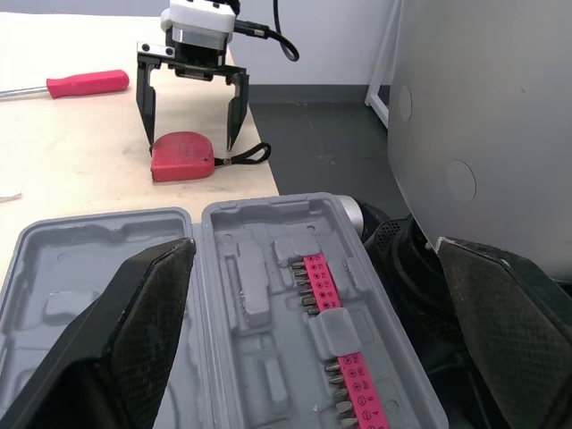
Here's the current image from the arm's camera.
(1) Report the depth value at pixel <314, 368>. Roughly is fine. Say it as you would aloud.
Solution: Twenty-two centimetres.
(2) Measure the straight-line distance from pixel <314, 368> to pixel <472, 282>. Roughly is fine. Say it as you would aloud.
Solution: Sixteen centimetres.
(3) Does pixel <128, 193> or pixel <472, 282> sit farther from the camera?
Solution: Pixel <128, 193>.
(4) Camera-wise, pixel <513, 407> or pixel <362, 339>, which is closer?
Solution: Pixel <513, 407>.
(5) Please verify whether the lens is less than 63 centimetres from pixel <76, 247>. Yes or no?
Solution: Yes.
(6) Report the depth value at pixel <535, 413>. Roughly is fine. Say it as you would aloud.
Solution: Six centimetres.
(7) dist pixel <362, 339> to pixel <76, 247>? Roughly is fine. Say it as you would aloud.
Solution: Twenty-two centimetres.
